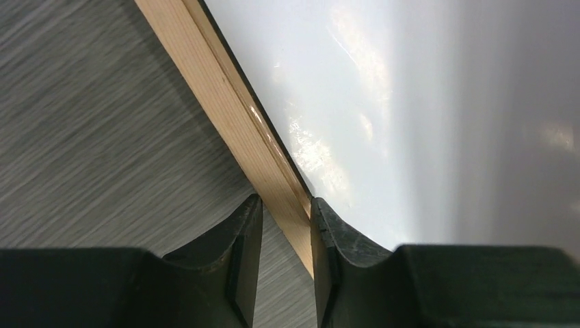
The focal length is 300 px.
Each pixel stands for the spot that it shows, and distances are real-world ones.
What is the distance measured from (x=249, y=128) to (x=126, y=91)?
0.187 ft

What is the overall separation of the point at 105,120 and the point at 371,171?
13.5 cm

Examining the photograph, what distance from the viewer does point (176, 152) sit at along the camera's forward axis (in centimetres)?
14.4

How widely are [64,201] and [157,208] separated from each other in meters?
0.04

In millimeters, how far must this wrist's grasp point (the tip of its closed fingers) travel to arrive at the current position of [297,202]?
12

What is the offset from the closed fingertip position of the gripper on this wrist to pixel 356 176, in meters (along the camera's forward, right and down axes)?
(0.014, 0.039, -0.012)

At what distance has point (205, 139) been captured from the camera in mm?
144

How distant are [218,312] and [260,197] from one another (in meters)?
0.09

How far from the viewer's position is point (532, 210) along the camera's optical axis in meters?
0.19

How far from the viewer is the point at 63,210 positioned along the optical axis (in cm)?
14.4

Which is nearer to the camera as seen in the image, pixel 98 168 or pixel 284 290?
pixel 98 168

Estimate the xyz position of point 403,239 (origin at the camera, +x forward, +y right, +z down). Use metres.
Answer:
(0.184, 0.071, 0.046)

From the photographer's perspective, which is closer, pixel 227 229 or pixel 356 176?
pixel 227 229

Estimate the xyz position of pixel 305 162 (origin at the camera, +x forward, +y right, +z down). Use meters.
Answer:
(0.157, 0.008, -0.002)

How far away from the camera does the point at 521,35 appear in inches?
5.99

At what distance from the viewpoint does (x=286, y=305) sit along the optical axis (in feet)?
0.61

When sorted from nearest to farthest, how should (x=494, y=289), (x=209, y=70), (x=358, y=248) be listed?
(x=494, y=289)
(x=358, y=248)
(x=209, y=70)

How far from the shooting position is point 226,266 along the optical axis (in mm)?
65

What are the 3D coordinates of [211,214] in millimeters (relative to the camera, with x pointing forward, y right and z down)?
(158, -42, 26)

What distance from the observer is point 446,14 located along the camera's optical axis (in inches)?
5.57

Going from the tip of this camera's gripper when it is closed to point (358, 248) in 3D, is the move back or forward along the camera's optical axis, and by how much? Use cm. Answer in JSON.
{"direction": "back", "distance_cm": 6.9}

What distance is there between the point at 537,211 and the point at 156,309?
241 millimetres

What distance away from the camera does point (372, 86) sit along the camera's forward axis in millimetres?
147

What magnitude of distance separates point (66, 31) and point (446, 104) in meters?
0.18

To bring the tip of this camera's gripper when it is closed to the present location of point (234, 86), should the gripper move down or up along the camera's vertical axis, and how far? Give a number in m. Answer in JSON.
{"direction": "up", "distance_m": 0.055}

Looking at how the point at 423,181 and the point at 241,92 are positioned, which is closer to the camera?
the point at 241,92

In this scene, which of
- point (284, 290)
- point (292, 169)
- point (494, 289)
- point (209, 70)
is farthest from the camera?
point (284, 290)
